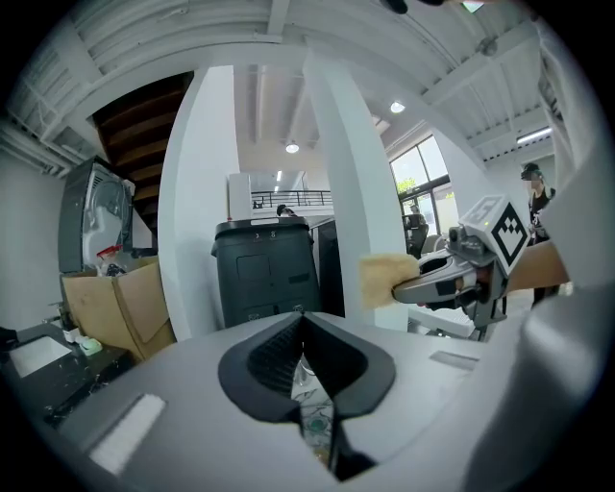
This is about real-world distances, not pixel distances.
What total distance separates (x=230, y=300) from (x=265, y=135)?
588.8 centimetres

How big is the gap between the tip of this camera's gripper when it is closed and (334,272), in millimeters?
952

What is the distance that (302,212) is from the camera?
20.707ft

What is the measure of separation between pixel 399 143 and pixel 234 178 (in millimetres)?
6458

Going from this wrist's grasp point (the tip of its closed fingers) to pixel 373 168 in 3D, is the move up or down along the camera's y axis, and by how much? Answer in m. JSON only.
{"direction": "up", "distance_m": 0.372}

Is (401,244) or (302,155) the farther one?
(302,155)

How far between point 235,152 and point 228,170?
1.092m

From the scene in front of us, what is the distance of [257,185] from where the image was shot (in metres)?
5.582

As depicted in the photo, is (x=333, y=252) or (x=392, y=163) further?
(x=392, y=163)

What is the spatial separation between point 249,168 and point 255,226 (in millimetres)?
5481

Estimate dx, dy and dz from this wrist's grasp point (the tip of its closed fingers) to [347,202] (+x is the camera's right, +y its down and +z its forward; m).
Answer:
(0.174, -0.238, 0.488)

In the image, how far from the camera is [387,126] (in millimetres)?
4259

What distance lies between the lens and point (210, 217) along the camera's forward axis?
1.017m

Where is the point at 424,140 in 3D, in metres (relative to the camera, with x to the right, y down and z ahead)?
(4.652, -4.079, 3.968)

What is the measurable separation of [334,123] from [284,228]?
58.3 centimetres

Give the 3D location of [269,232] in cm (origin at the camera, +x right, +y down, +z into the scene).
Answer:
(-18.0, -6.5, 71.6)

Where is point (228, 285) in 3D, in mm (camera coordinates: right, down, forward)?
(-378, 202, 650)

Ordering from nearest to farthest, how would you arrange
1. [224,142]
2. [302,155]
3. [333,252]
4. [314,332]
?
[314,332] → [333,252] → [224,142] → [302,155]

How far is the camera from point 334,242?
1.001 metres

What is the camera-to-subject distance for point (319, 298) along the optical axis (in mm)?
809

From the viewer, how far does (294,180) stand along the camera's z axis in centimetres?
586.3

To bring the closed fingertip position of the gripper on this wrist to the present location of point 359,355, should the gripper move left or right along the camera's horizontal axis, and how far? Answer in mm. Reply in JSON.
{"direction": "right", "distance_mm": 18}

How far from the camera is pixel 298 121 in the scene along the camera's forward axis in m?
4.245

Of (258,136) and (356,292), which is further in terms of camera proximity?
(258,136)

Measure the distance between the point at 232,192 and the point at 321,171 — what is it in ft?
16.673

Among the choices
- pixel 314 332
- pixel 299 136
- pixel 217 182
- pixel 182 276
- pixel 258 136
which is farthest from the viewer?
pixel 299 136

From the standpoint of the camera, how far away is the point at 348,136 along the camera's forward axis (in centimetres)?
51.0
